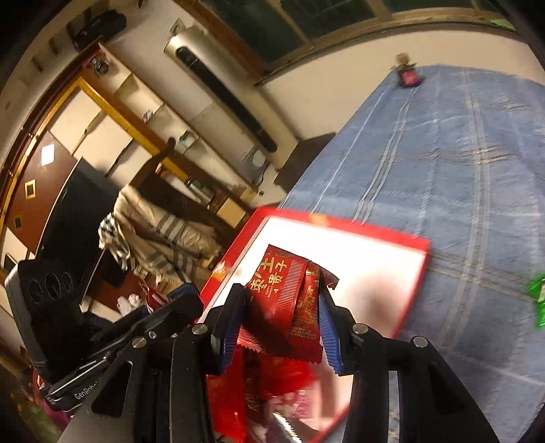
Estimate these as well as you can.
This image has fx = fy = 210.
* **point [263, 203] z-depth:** 1.97 m
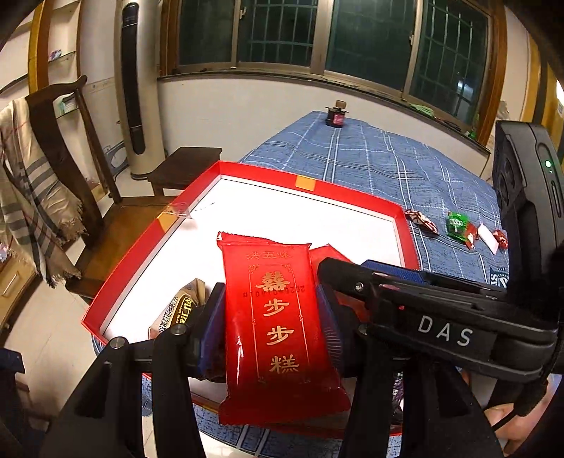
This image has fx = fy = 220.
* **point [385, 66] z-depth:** 0.99 m
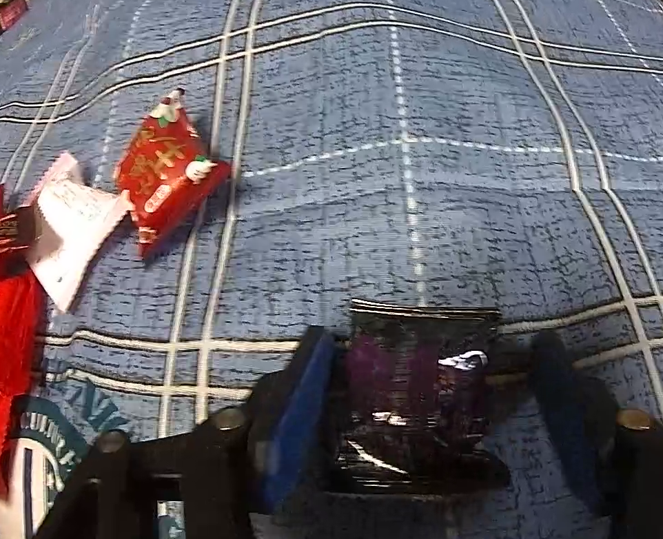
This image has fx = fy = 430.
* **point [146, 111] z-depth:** 0.20 m
